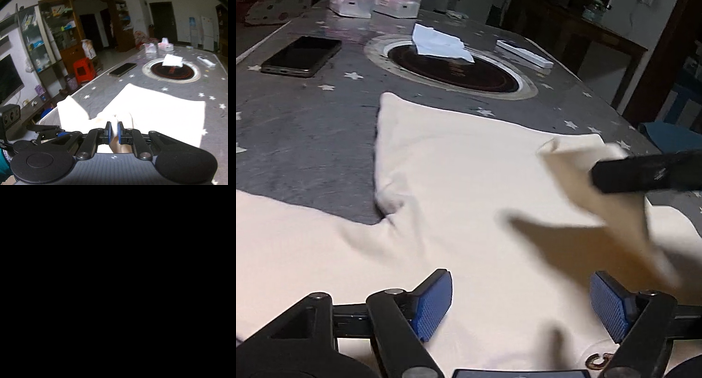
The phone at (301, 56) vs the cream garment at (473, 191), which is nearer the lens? cream garment
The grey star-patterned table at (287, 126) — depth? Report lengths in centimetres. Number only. 29.1
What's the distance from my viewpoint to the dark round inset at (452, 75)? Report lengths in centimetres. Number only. 54.6
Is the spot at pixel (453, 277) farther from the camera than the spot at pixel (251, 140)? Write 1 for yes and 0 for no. 0
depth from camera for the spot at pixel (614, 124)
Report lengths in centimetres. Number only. 57.8
